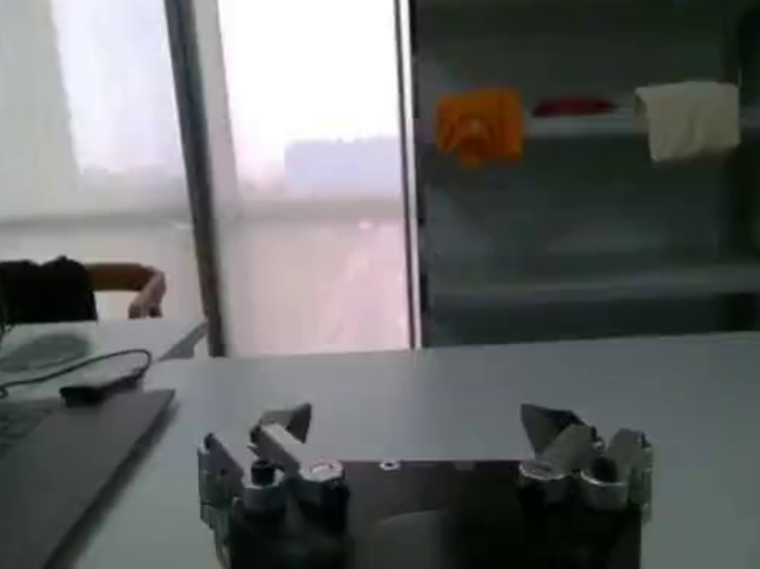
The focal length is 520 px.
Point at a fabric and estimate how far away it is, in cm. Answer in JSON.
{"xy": [688, 110], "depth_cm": 107.4}
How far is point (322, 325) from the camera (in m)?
1.80
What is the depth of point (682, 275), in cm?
118.8
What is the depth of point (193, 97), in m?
1.66
